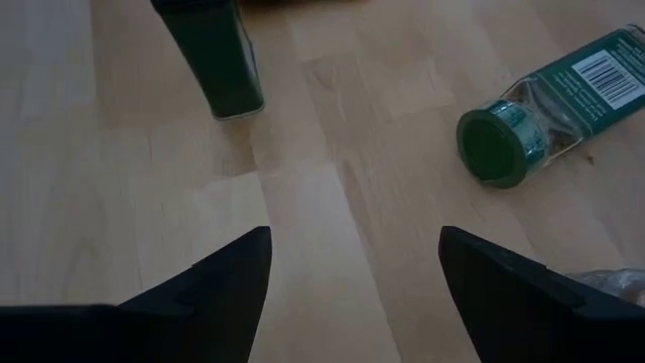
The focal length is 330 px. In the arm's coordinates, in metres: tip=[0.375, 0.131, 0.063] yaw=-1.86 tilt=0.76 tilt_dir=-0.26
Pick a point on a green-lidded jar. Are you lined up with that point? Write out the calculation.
Green-lidded jar: at (574, 97)
Going straight down, the gripper lands at: (347, 267)
Offset right in the picture ≈ 0.110 m
Offset up in the picture ≈ 0.075 m
Picture right, in the arm's axes = (cos(yaw), sin(yaw)) = (cos(-1.86), sin(-1.86)) = (-0.285, -0.958)
Picture up, in the arm's axes = (-sin(yaw), cos(yaw)) = (0.958, -0.285)
Move = offset right × picture right + offset up × picture up = 0.110 × (-0.285, -0.958) + 0.075 × (0.958, -0.285) = (0.041, -0.127) m
Target = tip + move = (0.375, 0.131) + (0.041, -0.127) = (0.416, 0.004) m
Distance to move = √(0.041² + (-0.127)²) = 0.133 m
Lined up (within 0.02 m)? 0.133 ≥ 0.02, so no
